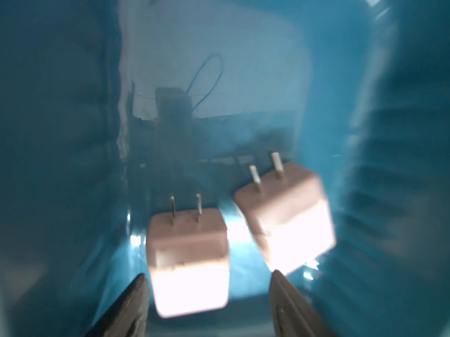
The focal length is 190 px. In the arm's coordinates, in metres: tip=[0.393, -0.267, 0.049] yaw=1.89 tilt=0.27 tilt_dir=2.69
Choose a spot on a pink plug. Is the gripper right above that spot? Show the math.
Pink plug: pixel (188, 248)
Spot straight below the gripper: (209, 279)
Gap right in the picture ≈ -0.010 m
Gap up in the picture ≈ 0.016 m
Picture right, in the arm's axes = (cos(yaw), sin(yaw)) = (cos(1.89), sin(1.89)) = (-0.314, 0.949)
Picture up, in the arm's axes = (-sin(yaw), cos(yaw)) = (-0.949, -0.314)
Move = gap right × picture right + gap up × picture up = -0.010 × (-0.314, 0.949) + 0.016 × (-0.949, -0.314) = (-0.012, -0.015) m
New position = tip + move = (0.393, -0.267) + (-0.012, -0.015) = (0.381, -0.282) m
Length of the move = √((-0.012)² + (-0.015)²) = 0.019 m
Lined up (within 0.02 m)? 0.019 < 0.02, so yes
